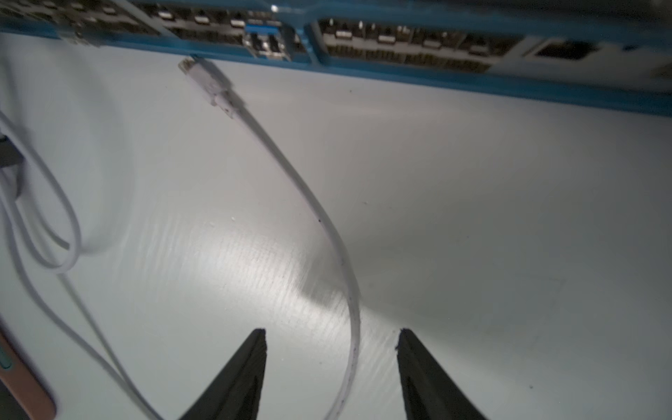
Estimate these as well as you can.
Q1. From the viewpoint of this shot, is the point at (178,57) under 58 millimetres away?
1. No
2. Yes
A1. 1. No

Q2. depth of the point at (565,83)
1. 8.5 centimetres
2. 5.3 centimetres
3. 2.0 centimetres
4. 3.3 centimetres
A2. 1. 8.5 centimetres

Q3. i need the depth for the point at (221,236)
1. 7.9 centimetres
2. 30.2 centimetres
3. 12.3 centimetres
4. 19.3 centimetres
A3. 3. 12.3 centimetres

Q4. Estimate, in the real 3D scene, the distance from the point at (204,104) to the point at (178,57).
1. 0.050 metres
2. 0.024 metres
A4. 2. 0.024 metres

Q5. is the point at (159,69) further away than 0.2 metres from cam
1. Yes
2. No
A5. 2. No

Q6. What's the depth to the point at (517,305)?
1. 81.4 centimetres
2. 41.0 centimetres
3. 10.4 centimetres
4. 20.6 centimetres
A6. 3. 10.4 centimetres

